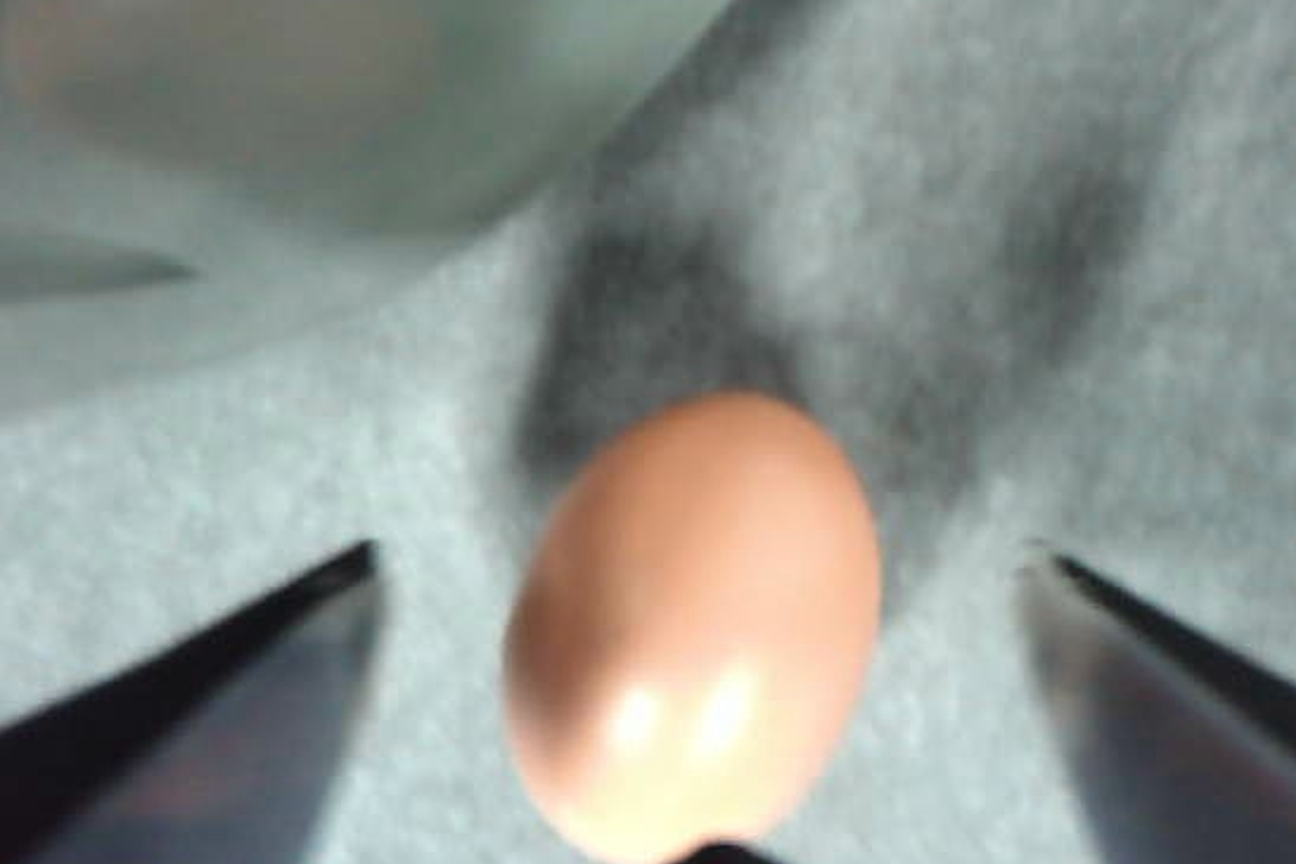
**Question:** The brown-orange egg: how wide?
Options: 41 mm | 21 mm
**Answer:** 41 mm

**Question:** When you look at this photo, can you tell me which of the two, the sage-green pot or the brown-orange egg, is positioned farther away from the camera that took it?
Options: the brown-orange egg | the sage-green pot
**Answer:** the brown-orange egg

